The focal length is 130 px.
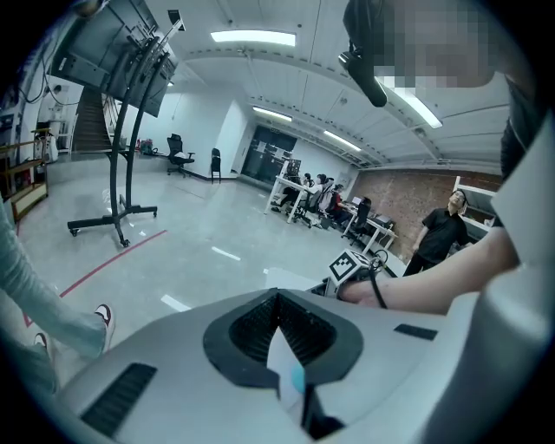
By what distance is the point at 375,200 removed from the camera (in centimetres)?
341.3

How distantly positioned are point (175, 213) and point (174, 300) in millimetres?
1107

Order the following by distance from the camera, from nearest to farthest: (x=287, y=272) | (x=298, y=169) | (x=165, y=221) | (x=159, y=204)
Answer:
(x=287, y=272)
(x=165, y=221)
(x=159, y=204)
(x=298, y=169)

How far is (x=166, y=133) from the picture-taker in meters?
2.798

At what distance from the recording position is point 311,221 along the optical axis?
318.8 centimetres

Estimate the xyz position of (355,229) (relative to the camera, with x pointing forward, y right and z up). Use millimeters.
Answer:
(2910, 1990, -103)

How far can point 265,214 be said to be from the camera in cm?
251.8

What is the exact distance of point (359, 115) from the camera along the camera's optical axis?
2161 millimetres

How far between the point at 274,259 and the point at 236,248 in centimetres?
39.4

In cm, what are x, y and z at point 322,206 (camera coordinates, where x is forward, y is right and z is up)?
(273.8, 103.3, 39.9)

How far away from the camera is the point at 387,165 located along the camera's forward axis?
314.8 centimetres

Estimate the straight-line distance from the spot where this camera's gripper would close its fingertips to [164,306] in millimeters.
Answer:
796

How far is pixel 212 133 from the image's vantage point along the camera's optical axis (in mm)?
2883

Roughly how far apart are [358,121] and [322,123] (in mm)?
1119

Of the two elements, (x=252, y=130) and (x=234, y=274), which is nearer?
(x=234, y=274)

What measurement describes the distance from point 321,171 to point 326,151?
803 millimetres

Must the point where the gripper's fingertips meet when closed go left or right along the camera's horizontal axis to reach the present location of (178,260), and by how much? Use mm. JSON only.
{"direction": "left", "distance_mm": 704}

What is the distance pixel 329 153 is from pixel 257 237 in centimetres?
464.4

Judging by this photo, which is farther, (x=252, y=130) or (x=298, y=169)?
(x=252, y=130)

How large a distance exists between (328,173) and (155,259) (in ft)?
17.733

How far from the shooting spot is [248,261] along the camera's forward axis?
112.7 cm

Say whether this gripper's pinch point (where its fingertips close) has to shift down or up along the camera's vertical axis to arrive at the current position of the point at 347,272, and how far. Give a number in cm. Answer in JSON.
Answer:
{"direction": "down", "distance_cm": 4.1}

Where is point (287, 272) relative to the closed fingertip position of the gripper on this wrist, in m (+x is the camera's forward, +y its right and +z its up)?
(0.386, 0.043, -0.133)

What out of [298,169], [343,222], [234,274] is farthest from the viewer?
[343,222]

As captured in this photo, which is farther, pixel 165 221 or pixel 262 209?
pixel 262 209

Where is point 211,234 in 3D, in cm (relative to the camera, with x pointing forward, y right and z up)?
(126.8, -64.8, -9.6)

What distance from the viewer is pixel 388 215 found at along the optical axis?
279.8 centimetres
